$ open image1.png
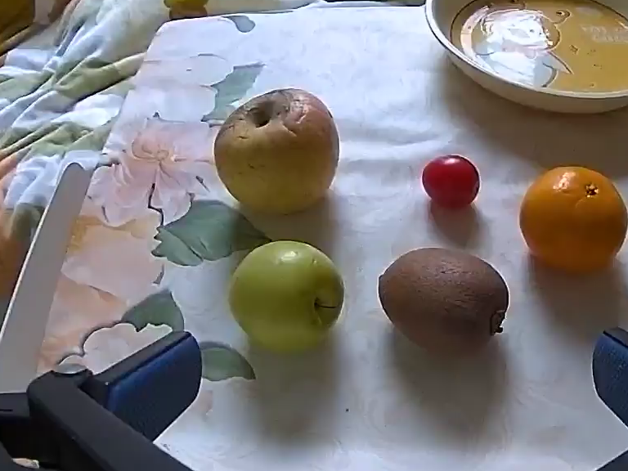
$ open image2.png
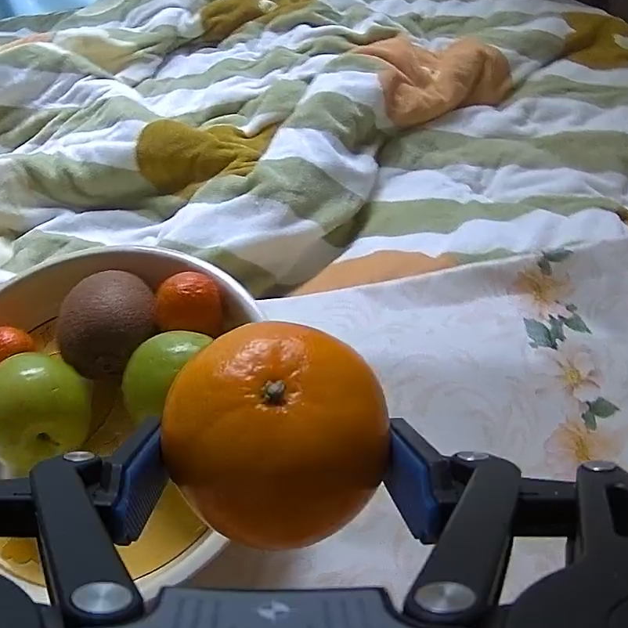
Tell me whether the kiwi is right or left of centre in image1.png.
right

